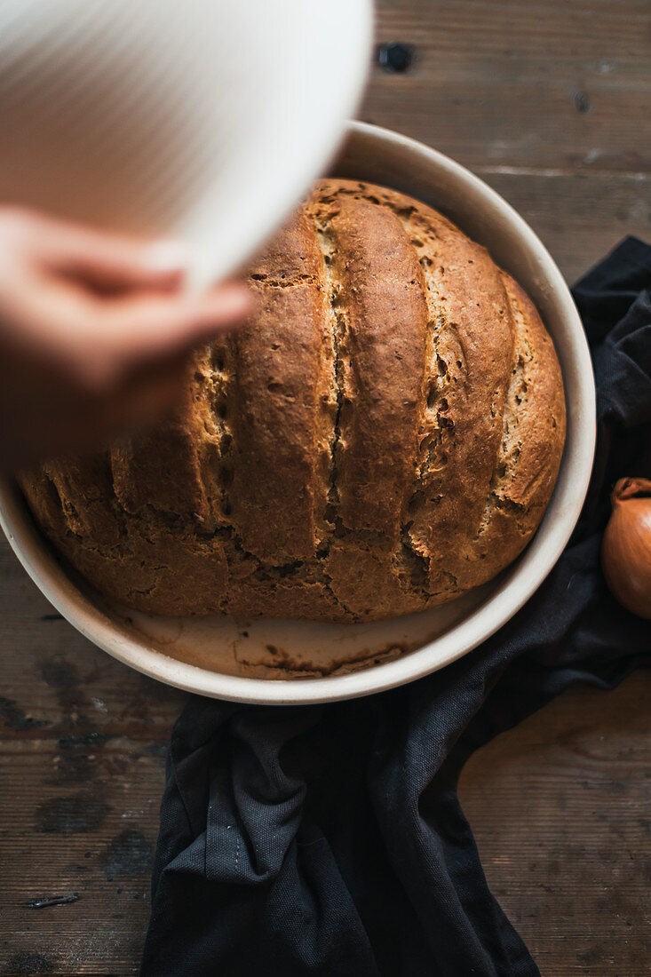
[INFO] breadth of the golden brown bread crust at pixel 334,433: 23.0 cm.
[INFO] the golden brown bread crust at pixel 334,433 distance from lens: 41.1 cm.
